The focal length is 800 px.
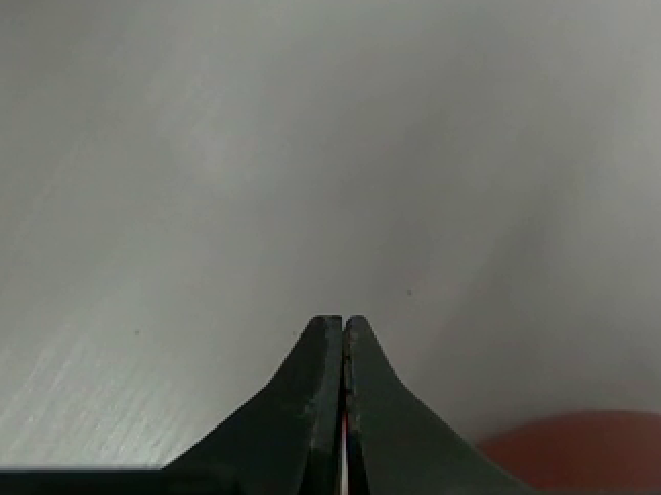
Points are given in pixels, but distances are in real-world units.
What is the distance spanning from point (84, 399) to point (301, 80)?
79mm

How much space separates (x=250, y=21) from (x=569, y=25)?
0.241 feet

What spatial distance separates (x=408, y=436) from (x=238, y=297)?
85 mm

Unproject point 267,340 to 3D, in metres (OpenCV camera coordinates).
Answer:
(-0.014, 0.020, 0.175)

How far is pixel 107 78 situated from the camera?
0.149 m

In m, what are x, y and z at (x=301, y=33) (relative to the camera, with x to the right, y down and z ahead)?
(-0.006, -0.043, 0.158)

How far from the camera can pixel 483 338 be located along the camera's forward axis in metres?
0.194

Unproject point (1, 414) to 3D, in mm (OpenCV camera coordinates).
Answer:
(-66, 33, 159)

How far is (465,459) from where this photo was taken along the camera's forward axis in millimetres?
84

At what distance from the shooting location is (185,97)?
15.4 centimetres

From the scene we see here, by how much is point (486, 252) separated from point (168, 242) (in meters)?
0.074

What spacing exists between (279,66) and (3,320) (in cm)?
7.3

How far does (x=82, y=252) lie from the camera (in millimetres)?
156

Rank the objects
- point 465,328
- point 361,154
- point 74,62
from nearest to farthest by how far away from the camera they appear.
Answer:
1. point 74,62
2. point 361,154
3. point 465,328

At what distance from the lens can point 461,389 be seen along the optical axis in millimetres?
196

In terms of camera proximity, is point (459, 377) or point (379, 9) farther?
point (459, 377)

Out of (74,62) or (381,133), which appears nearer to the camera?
(74,62)

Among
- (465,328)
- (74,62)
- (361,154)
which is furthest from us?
(465,328)

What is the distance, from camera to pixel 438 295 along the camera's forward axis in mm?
186

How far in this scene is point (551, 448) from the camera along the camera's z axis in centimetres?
19.9

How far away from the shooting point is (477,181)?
0.181m

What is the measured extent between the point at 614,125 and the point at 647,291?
0.152 ft
